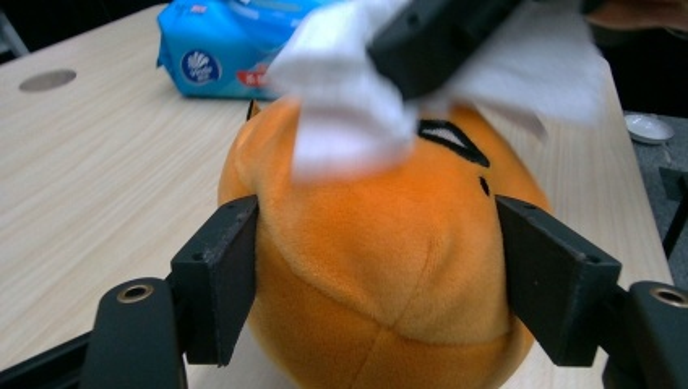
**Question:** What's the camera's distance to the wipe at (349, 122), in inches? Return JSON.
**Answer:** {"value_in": 3}

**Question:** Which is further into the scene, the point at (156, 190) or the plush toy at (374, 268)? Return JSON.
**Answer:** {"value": "point at (156, 190)"}

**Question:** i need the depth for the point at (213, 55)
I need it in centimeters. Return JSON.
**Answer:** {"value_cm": 28}

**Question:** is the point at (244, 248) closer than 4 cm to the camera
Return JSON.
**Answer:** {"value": false}

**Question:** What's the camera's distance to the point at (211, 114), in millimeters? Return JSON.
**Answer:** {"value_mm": 295}

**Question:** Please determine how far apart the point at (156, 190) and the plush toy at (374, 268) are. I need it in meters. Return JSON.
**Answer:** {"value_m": 0.20}

